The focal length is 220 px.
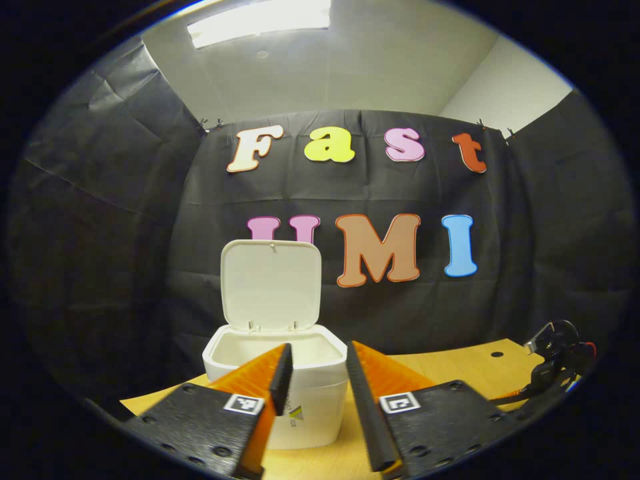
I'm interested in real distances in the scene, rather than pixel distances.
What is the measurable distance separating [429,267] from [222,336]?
2.378ft

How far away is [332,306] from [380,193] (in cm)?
52.7

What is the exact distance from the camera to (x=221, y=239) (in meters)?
0.818

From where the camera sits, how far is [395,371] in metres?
0.083

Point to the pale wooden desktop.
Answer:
(467,367)

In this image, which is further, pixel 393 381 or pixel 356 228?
pixel 356 228

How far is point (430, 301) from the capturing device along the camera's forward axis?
2.284 feet

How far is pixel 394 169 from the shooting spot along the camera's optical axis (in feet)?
2.658

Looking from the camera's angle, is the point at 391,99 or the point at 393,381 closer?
the point at 393,381

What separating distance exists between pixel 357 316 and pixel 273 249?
1.703 feet

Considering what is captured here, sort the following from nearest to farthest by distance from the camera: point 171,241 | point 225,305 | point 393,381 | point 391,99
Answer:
point 393,381
point 225,305
point 171,241
point 391,99

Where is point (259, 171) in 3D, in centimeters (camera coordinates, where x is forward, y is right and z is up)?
(86.6, -26.8, 34.9)

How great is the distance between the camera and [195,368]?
0.690 meters

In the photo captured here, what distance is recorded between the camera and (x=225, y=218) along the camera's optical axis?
83.7 centimetres

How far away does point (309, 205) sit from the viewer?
80.3cm

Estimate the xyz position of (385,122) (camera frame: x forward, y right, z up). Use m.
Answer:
(0.878, 0.328, 0.677)

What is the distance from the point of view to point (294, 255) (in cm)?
37.5

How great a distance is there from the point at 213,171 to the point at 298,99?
1.562 metres
